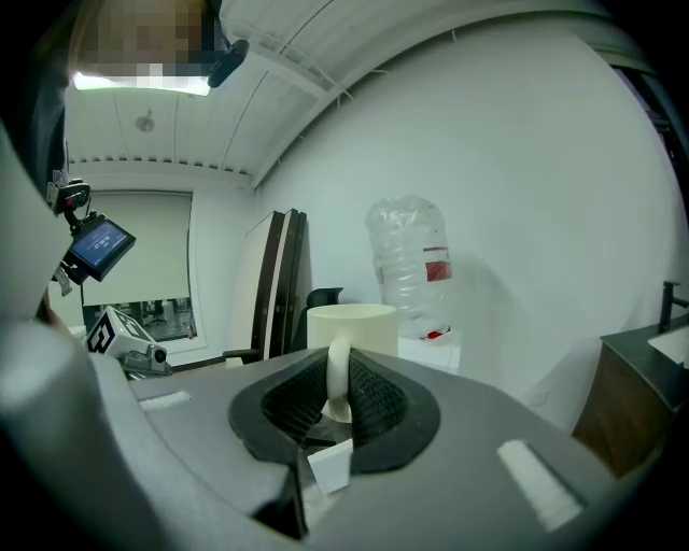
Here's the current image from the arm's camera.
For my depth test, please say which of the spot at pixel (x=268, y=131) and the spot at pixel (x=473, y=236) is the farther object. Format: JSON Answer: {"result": "spot at pixel (x=268, y=131)"}
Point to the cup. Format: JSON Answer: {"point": [351, 327]}
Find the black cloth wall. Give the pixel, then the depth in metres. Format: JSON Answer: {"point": null, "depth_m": null}
